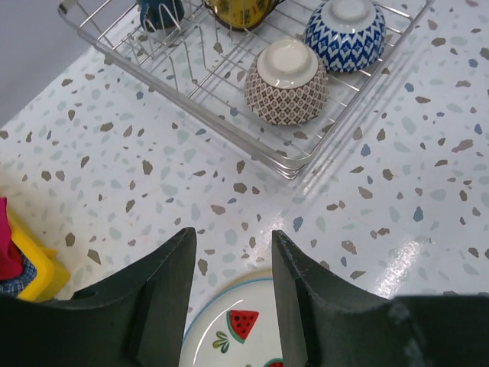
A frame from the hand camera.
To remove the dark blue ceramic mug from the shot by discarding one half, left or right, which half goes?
Left.
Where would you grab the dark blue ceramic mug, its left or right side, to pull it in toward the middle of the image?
Right.
